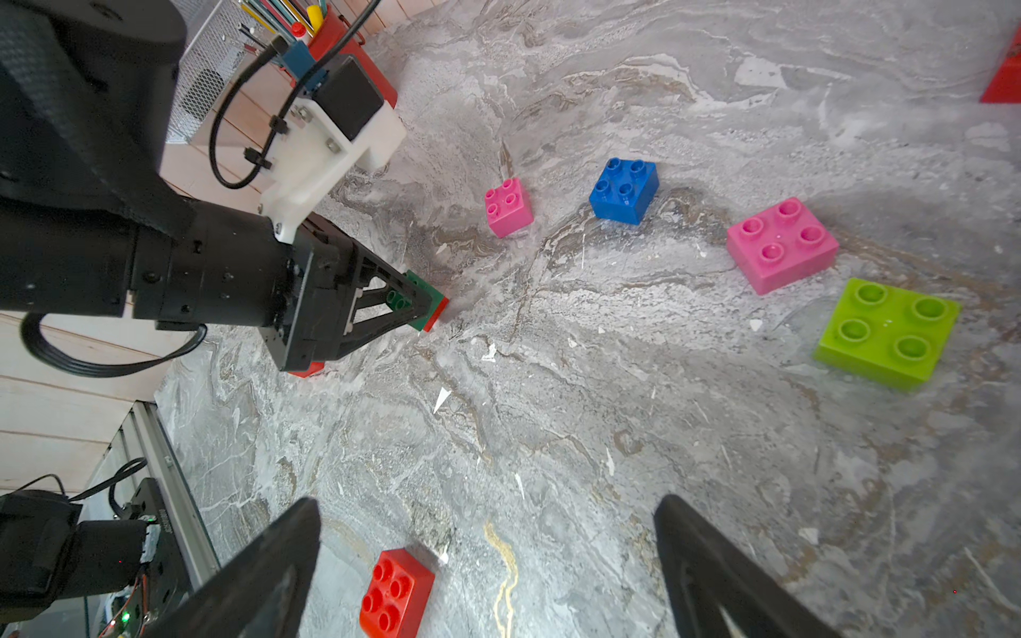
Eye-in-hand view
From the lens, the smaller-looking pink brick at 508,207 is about 0.279 meters away.
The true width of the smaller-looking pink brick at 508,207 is 0.036 meters.
